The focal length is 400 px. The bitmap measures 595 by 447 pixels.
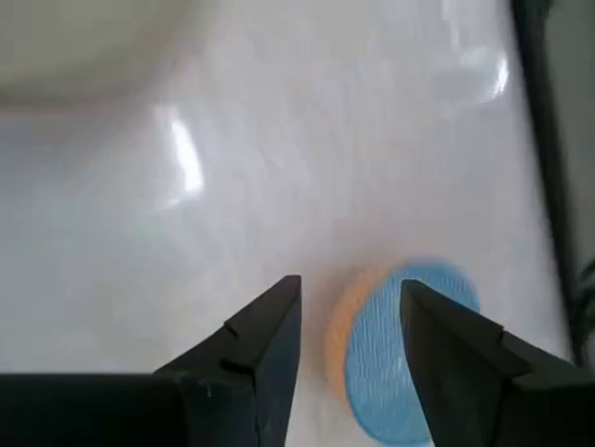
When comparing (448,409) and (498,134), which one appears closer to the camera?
(448,409)

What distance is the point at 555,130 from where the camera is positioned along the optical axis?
0.409 m

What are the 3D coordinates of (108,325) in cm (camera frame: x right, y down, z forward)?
(-10.2, 5.5, 21.9)

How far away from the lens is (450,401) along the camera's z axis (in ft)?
0.242

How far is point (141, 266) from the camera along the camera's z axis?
0.230 meters

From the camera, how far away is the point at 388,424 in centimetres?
23.4

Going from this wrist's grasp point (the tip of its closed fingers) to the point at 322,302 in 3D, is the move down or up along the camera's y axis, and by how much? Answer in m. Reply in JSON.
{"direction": "down", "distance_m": 0.037}

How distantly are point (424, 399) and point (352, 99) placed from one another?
0.269 m

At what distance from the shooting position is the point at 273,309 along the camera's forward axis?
0.082 meters

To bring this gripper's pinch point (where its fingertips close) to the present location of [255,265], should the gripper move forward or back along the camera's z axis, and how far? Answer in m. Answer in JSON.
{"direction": "forward", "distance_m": 0.155}

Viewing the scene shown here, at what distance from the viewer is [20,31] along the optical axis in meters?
0.210

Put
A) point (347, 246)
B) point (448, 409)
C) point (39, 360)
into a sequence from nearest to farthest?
point (448, 409) → point (39, 360) → point (347, 246)

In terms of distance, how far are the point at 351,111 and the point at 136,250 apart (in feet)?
0.618

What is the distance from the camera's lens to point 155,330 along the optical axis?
0.231 m

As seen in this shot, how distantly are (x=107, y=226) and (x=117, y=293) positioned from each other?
0.122ft

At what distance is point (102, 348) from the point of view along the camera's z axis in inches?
8.54

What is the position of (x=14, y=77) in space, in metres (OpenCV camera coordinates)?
(-0.144, -0.074, 0.207)

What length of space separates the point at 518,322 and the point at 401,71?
0.266 meters

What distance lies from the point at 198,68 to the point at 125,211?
3.99 inches

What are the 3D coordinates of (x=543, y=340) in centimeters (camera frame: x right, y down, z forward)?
(25.3, 12.0, 40.1)

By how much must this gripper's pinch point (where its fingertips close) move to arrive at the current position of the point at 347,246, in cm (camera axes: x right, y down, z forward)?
(2.3, -0.2, 19.3)

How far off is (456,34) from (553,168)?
0.564ft

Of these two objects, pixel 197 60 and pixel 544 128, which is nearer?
pixel 197 60

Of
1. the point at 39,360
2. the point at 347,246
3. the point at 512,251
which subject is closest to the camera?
the point at 39,360

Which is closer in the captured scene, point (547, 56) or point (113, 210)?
point (113, 210)

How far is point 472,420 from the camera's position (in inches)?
2.60

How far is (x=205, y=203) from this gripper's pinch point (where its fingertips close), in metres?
0.162
